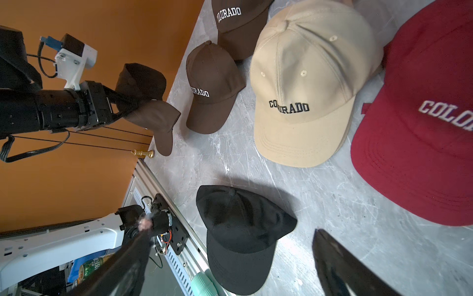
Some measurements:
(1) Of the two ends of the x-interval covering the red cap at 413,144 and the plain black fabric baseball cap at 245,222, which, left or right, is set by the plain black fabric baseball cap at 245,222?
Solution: left
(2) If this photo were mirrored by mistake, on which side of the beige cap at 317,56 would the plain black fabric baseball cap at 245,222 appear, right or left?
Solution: right
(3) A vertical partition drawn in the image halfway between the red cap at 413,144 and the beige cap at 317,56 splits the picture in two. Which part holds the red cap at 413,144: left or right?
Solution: right
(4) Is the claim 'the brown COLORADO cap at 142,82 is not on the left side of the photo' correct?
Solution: no
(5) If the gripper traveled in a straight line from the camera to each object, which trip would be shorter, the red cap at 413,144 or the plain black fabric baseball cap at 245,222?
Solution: the red cap
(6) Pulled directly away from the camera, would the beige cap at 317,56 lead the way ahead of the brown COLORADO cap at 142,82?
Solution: no
